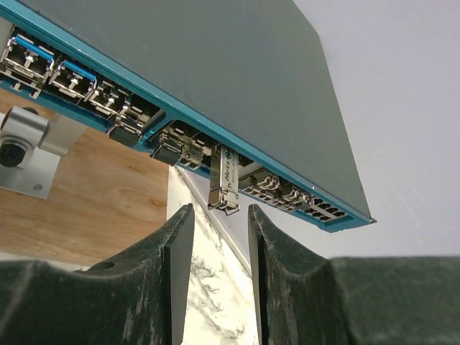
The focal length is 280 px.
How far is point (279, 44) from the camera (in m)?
0.261
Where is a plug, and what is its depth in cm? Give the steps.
Location: (223, 182)
Edges: (223, 145), (223, 210)
Apparent size = 210 - 145 = 65 px
Real size: about 3.5 cm
Depth = focal length * real size / apparent size = 280 * 3.5 / 65 = 15.1 cm
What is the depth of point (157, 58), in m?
0.124
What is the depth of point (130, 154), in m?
0.467
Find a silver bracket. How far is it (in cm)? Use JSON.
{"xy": [29, 154], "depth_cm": 31.4}
